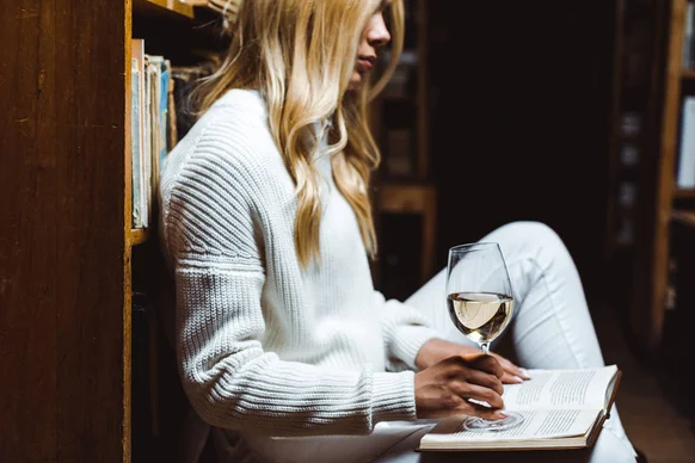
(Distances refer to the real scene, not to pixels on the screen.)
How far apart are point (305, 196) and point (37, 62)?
1.23ft

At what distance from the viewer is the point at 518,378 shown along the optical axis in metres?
1.41

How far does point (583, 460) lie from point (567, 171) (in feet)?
14.5

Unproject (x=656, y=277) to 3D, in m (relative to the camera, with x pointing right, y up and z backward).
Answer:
(0.98, -0.15, -3.00)

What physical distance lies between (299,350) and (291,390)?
0.41 feet

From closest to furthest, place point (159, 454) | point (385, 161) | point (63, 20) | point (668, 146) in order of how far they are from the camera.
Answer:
point (63, 20), point (159, 454), point (668, 146), point (385, 161)

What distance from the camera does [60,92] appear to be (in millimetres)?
1126

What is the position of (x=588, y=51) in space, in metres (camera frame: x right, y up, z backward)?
(1.38, 1.03, -5.40)

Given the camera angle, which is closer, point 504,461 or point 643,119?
point 504,461

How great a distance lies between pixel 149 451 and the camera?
1.50m

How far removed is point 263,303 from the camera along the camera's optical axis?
50.3 inches

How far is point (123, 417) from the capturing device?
1165 millimetres

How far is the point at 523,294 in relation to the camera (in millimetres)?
1601

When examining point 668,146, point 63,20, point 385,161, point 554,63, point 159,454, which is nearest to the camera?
point 63,20

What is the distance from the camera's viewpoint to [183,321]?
46.6 inches

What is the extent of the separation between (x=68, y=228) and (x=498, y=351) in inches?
87.3

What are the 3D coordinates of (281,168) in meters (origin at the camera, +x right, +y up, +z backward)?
(-0.09, 0.08, -1.26)

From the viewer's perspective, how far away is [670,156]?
2.92m

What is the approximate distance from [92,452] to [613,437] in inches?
25.8

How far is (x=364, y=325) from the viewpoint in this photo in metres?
1.39

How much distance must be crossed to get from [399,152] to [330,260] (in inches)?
121

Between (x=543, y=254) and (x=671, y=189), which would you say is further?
(x=671, y=189)

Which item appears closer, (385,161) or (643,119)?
(643,119)
